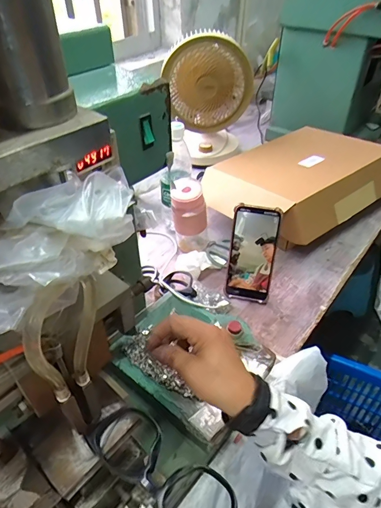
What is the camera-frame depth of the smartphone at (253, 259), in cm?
62.4
